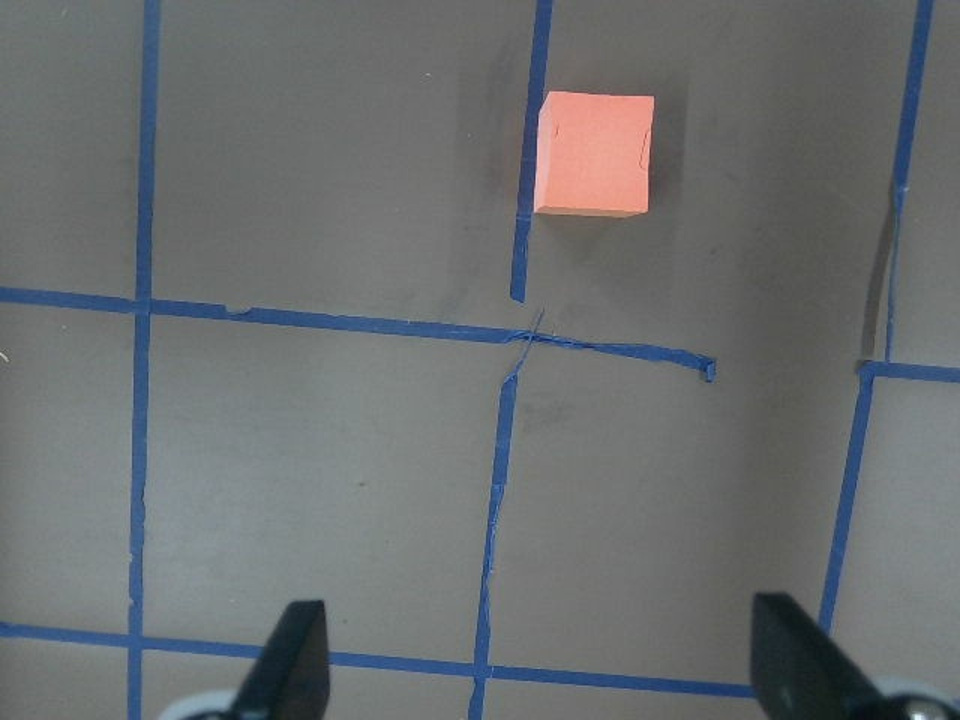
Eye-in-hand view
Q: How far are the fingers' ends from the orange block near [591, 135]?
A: 29.2 centimetres
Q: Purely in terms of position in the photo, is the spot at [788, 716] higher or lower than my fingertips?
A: lower
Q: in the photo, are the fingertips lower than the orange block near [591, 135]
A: yes
